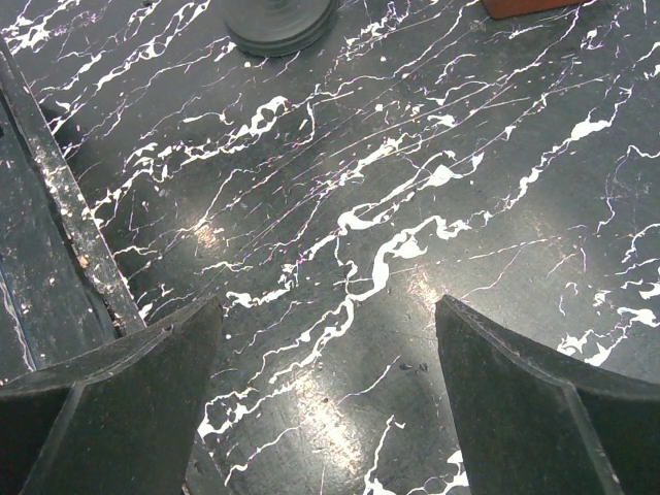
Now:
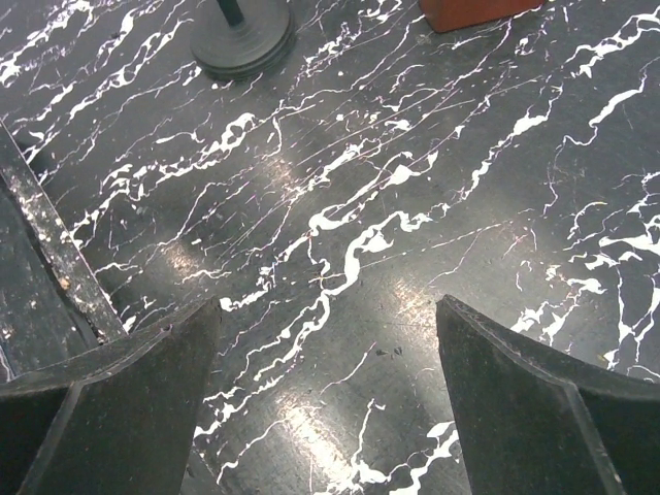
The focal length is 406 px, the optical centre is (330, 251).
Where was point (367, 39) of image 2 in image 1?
[415, 22]
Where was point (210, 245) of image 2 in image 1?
[233, 236]
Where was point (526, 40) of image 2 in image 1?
[595, 33]
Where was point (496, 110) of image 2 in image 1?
[553, 111]
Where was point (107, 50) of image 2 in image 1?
[138, 18]
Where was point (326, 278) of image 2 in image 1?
[352, 282]
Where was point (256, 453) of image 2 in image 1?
[266, 458]
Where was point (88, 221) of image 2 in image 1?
[109, 199]
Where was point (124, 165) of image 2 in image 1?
[149, 143]
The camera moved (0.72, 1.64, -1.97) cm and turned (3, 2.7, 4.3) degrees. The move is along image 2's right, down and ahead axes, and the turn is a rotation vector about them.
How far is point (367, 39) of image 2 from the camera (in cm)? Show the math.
Same point in image 1: (415, 22)
Lens distortion: small
Without the rotation = (415, 22) rotated by (-3, -2.7, -4.3) degrees = (377, 46)
Parallax in x = 377 - 367 = 10 px
Pixels from centre = 377 - 330 = 47 px
Depth = (focal length × move right - pixels from centre × move ahead) / parallax = (406 × 0.72 - 47 × (-1.97)) / 10 = (292.32 - (-92.59)) / 10 = 384.91 / 10 = 38.5 cm
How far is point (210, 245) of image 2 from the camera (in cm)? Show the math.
Same point in image 1: (233, 236)
Lens distortion: small
Without the rotation = (233, 236) rotated by (-3, -2.7, -4.3) degrees = (212, 265)
Parallax in y = 265 - 245 = 20 px
Pixels from centre = 265 - 251 = 14 px
Depth = (focal length × move down - pixels from centre × move ahead) / parallax = (406 × 1.64 - 14 × (-1.97)) / 20 = (665.84 - (-27.58)) / 20 = 693.42 / 20 = 34.7 cm
